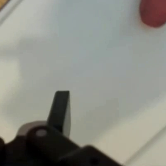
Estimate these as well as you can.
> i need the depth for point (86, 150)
I'd say 9.8 cm.
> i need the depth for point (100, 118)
I'd say 25.2 cm.
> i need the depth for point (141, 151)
I'd say 26.2 cm.
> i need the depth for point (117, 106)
I'd say 24.8 cm.
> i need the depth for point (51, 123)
I'd say 12.7 cm.
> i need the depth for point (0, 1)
I'd say 23.3 cm.
